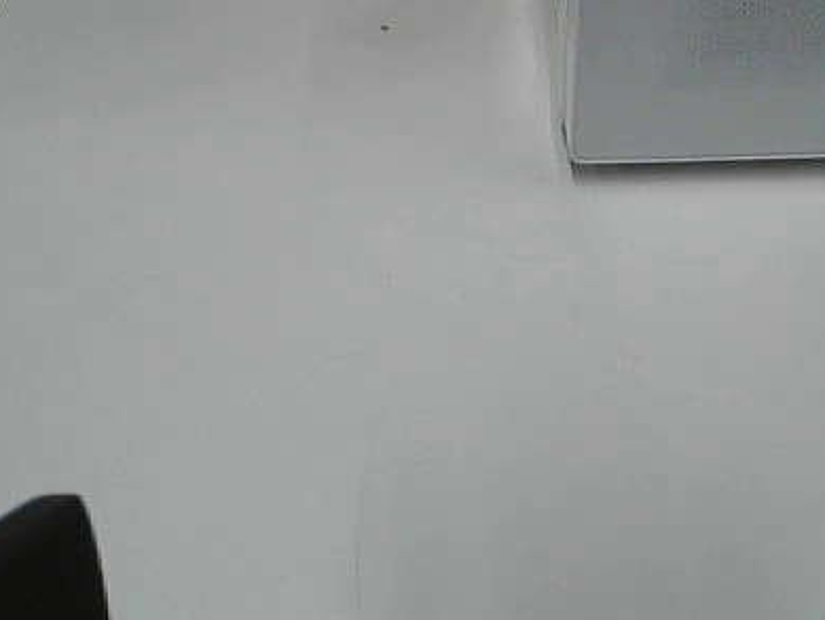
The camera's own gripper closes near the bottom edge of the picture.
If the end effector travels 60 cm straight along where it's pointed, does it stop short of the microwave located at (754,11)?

no

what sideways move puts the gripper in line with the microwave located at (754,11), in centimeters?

11.1 cm to the right

